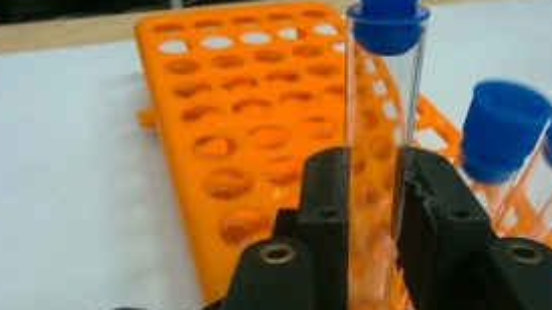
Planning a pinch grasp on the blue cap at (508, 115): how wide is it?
0.6 inches.
